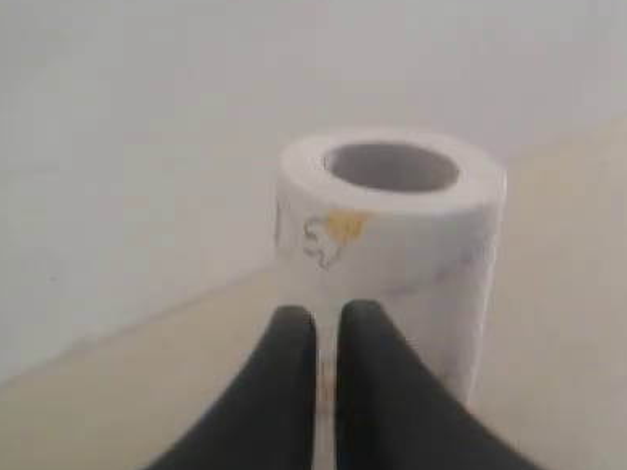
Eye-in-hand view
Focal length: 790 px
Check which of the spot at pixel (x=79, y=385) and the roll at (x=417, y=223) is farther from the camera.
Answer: the spot at pixel (x=79, y=385)
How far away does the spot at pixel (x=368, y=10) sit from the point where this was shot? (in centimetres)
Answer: 60.7 centimetres
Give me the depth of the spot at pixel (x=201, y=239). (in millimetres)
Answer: 583 millimetres
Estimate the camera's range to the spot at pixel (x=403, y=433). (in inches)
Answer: 3.2 inches
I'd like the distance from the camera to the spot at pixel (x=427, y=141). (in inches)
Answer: 11.9 inches
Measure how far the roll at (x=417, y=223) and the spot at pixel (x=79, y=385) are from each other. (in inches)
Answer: 13.5 inches
